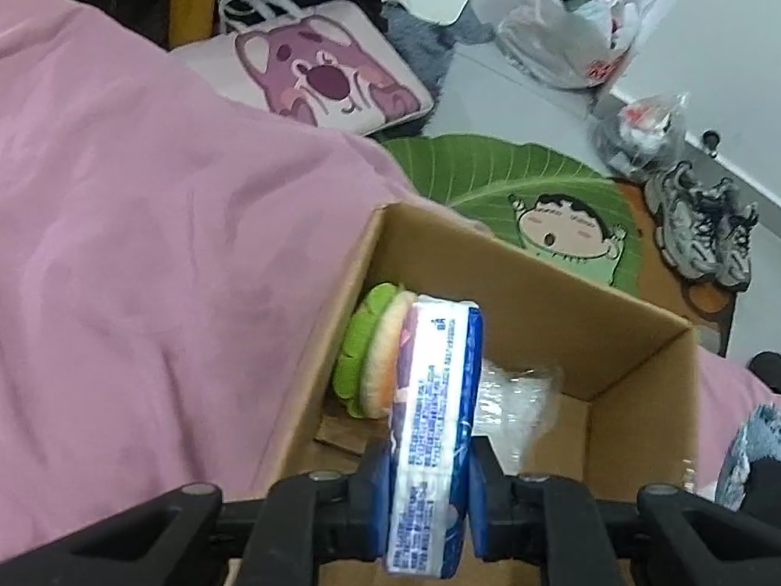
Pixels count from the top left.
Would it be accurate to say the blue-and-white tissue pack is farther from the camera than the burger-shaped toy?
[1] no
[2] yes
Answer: [1] no
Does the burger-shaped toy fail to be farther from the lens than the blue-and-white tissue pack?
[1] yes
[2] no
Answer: [2] no
